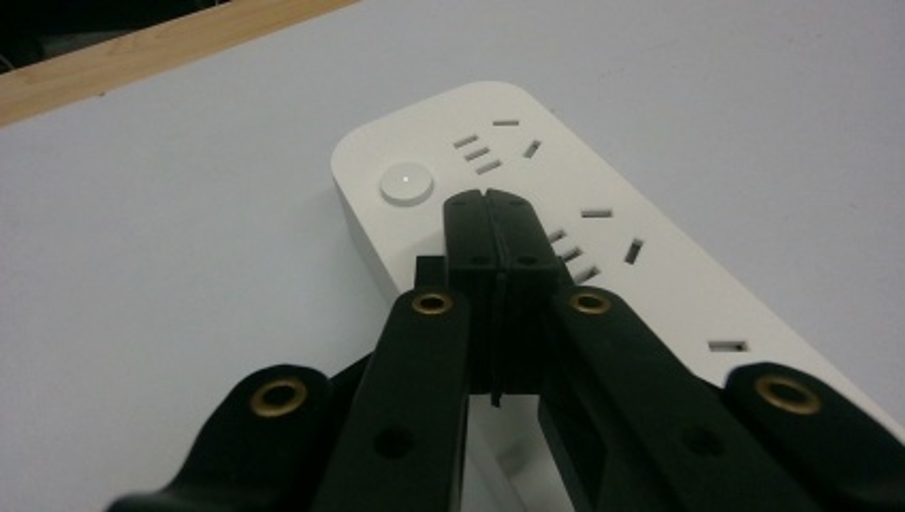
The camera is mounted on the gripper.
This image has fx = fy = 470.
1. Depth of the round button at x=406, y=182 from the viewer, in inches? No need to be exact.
~5 in
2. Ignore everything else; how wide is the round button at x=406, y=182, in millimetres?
~14 mm
